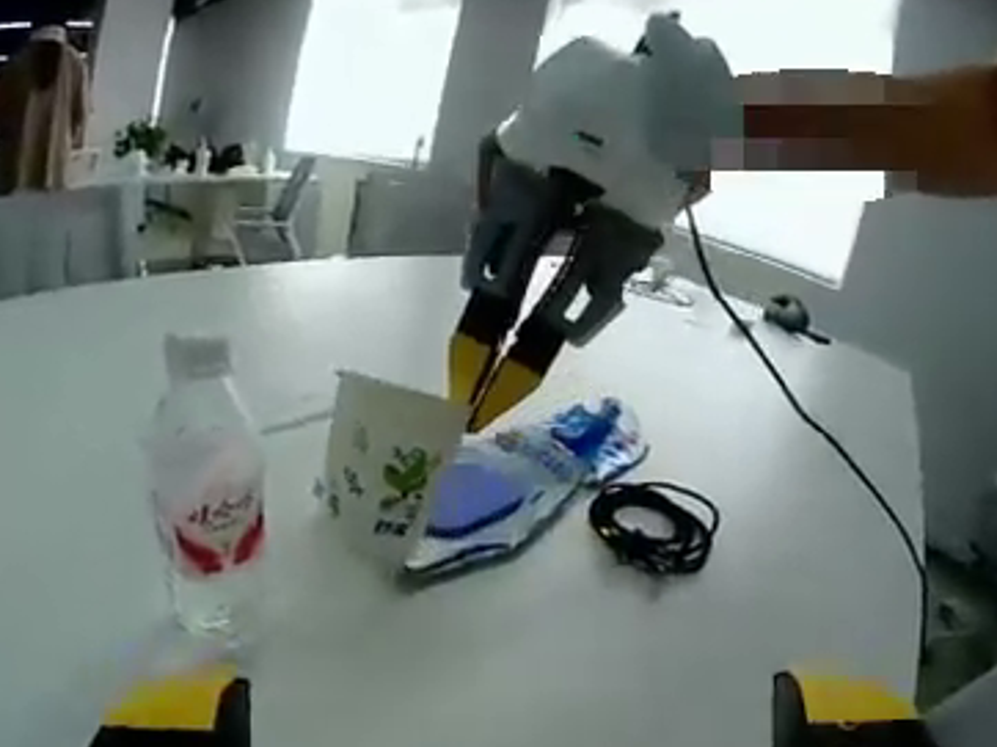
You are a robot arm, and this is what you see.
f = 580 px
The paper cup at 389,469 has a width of 5.1 cm.
